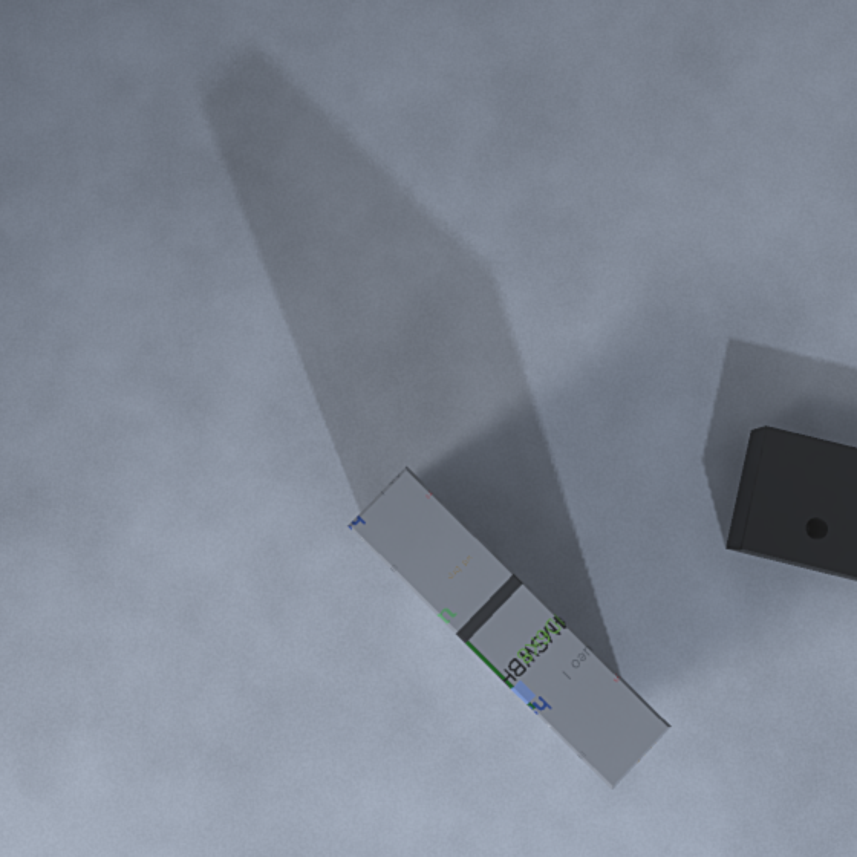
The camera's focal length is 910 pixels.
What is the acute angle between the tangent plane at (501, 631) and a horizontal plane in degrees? 0
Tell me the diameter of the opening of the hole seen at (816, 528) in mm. 7
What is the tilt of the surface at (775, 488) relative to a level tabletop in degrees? 0
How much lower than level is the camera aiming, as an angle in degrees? 84
